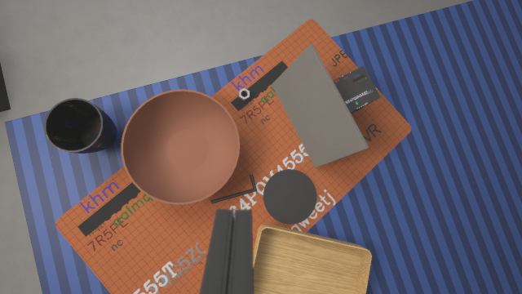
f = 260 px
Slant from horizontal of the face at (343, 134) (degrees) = 66
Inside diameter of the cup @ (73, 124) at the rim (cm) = 7.9
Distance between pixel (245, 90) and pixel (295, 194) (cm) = 21.6
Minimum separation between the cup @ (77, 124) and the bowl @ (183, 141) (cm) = 2.5
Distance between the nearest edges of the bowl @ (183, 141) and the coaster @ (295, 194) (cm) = 7.7
